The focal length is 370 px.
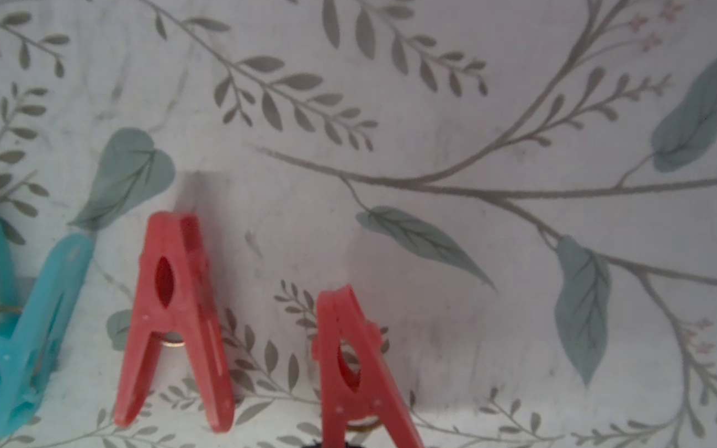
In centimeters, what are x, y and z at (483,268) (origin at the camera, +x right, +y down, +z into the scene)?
(3.4, 1.2, 10.4)

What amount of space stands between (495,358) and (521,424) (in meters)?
0.021

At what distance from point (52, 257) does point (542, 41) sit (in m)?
0.132

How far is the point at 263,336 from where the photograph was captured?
0.101 meters

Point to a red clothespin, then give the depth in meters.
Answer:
[173,324], 0.088 meters

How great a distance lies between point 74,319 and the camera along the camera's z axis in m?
0.098

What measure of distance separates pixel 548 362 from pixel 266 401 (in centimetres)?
8.2

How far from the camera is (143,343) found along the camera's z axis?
88 mm

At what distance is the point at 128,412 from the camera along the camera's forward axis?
0.301 feet

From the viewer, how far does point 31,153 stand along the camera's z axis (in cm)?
9.4

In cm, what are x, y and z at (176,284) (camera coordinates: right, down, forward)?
(-4.5, 1.4, 8.7)

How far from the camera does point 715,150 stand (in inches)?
4.12

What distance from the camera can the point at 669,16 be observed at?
10.1 centimetres

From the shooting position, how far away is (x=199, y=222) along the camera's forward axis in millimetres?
98

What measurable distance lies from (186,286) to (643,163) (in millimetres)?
121
